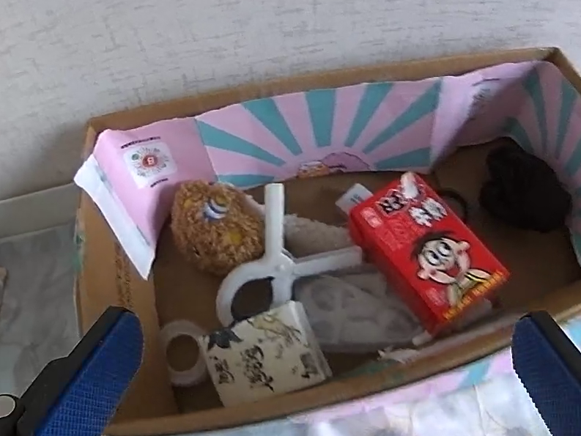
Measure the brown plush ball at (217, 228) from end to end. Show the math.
Actual size: about 6.3 cm
Endpoints: (217, 182), (217, 276)
Size in the image = 276 - 182 = 94 px
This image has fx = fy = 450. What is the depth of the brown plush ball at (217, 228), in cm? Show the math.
Depth = focal length * actual size / size in the image = 450 * 6.3 / 94 = 30.2 cm
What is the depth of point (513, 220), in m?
0.308
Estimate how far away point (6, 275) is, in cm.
30.1
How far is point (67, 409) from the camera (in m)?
0.070
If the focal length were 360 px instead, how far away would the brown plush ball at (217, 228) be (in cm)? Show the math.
Depth = focal length * actual size / size in the image = 360 * 6.3 / 94 = 24.1 cm
